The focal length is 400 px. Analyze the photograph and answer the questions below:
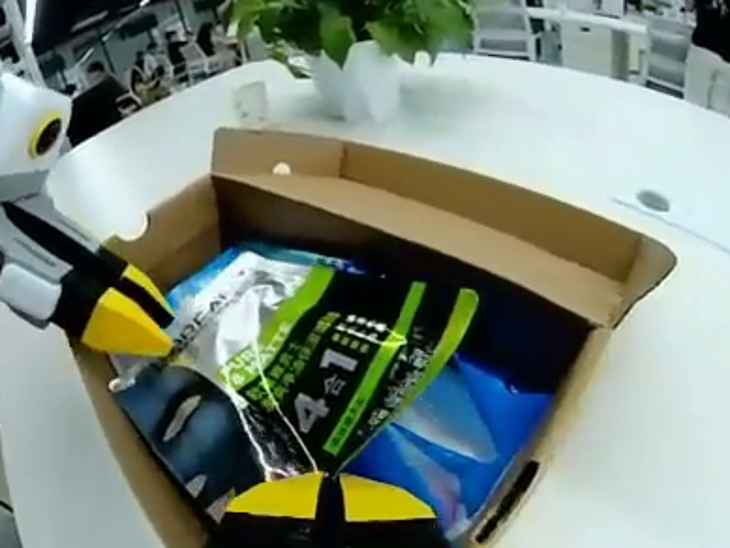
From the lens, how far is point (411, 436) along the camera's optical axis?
0.136m

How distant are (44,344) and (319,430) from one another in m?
0.355

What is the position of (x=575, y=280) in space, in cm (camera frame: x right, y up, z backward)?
(13.0, -0.3, -22.1)

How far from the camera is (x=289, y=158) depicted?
1.160 feet

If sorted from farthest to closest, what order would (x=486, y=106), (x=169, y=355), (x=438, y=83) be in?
(x=438, y=83) > (x=486, y=106) > (x=169, y=355)

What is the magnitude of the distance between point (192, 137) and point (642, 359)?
823 mm

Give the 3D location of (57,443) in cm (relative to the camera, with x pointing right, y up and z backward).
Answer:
(-23.1, -12.9, -21.3)

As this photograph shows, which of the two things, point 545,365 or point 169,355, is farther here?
point 169,355

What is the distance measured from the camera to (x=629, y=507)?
143 millimetres

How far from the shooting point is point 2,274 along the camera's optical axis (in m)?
0.125

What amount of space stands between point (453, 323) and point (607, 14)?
213.50 inches

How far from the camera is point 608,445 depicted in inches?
6.81

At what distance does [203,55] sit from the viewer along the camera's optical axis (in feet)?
14.271

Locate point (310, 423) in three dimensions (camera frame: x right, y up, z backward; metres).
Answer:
(-0.019, -0.055, -0.138)

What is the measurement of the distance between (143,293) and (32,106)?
0.422ft

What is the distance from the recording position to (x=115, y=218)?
0.500 m

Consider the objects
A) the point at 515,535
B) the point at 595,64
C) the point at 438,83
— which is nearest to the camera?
the point at 515,535

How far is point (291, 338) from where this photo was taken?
171 millimetres

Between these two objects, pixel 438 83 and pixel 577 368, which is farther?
pixel 438 83

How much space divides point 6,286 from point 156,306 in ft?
0.317

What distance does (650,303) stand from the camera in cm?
24.1

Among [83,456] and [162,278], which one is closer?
[83,456]

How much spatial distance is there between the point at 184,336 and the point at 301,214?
0.099 metres
